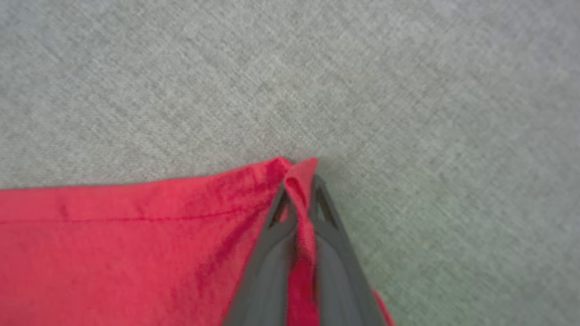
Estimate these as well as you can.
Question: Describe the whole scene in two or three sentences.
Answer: A piece of red cloth with a stitched hem lies on a grey, woven-looking surface. Two dark gripper fingers reach in from the bottom of the picture and pinch the cloth near its corner.

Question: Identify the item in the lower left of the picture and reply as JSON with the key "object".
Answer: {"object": "red fabric"}

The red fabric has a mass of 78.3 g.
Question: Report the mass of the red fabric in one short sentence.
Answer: The red fabric has a mass of 78.3 g.

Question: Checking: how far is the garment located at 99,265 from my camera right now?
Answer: about 9.5 centimeters

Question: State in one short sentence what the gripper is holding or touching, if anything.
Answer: The gripper is pinching the corner of a piece of red fabric.

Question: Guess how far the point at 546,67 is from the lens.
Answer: about 10.0 centimeters

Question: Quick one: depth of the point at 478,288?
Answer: about 9.9 centimeters

